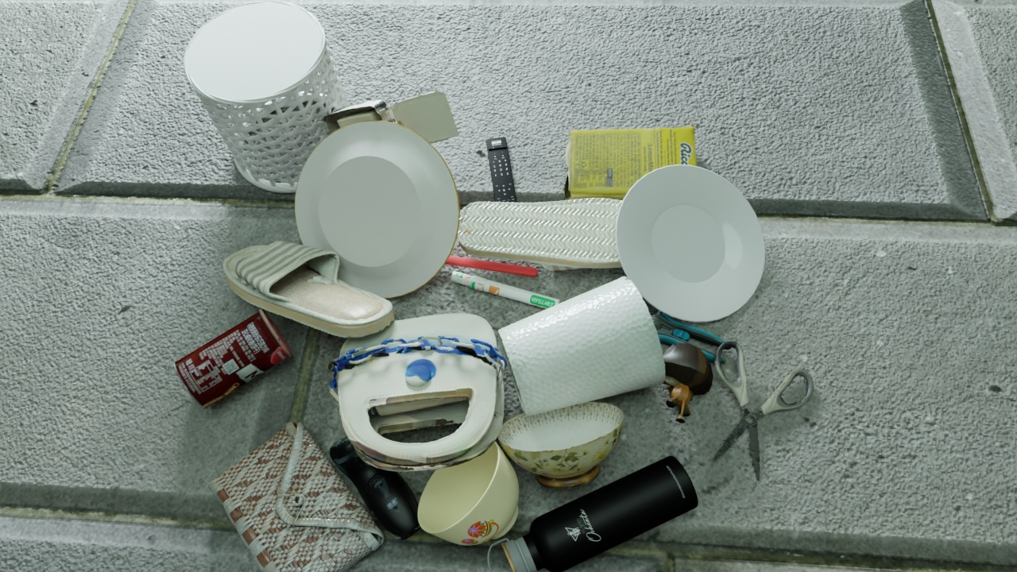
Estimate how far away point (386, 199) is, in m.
0.925
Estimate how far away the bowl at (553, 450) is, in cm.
80.8
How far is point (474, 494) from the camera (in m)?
0.754
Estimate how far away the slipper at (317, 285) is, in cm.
90.6
